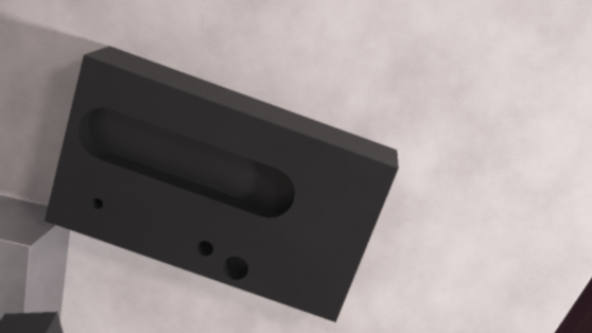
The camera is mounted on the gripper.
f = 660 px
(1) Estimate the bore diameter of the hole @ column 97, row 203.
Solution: 0.8 cm
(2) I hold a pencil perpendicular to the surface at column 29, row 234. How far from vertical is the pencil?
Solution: 90°
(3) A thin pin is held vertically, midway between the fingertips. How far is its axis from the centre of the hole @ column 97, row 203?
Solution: 19.9 cm
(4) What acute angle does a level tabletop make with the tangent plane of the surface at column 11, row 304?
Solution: 0°
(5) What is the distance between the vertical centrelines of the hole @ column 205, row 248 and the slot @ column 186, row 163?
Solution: 6.1 cm
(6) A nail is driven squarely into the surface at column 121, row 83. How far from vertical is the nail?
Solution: 0°
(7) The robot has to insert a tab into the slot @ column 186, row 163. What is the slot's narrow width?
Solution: 3.6 cm
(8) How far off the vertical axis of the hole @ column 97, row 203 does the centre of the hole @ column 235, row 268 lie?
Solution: 10.2 cm
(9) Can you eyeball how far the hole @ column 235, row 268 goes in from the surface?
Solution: 1.1 cm
